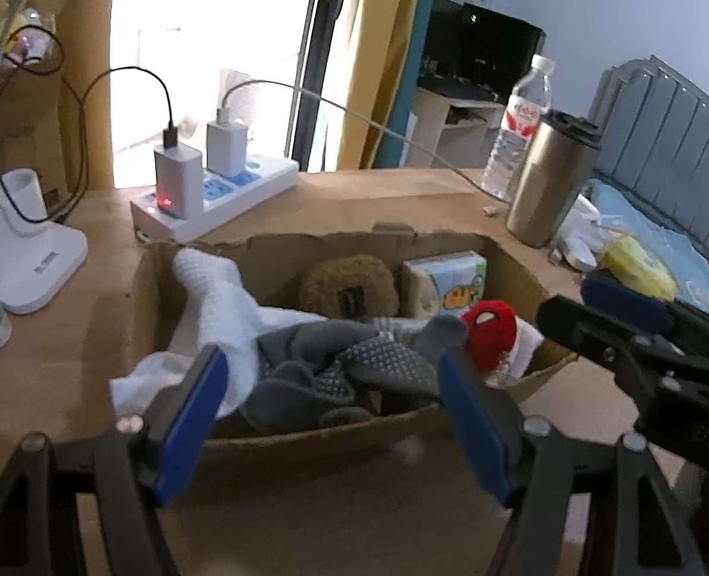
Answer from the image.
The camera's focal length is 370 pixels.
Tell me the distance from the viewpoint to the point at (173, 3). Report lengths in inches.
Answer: 41.8
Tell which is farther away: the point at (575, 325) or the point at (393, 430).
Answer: point at (393, 430)
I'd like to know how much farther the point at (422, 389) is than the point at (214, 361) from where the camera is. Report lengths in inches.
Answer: 2.2
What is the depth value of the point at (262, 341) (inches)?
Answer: 7.2
